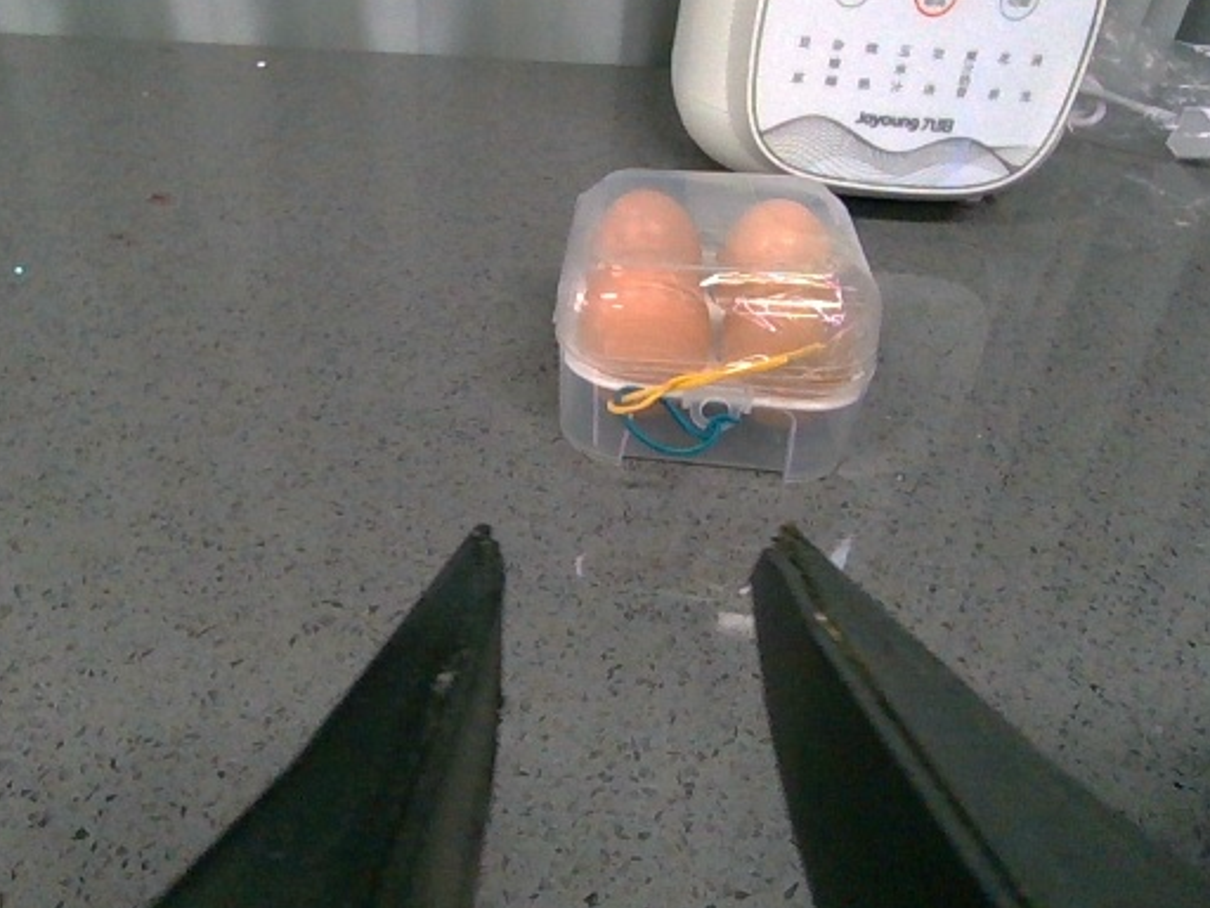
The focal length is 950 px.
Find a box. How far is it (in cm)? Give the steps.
Location: (719, 299)
Opposite edges: (559, 303), (878, 338)
Size in the image = √((878 − 559)² + (338 − 303)²) = 321 px
Real size ≈ 9.9 cm
Distance = focal length × real size ÷ size in the image = 950 × 9.9 ÷ 321 = 29.3 cm
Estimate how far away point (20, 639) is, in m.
0.24
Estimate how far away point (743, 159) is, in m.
0.48
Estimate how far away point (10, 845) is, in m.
0.19
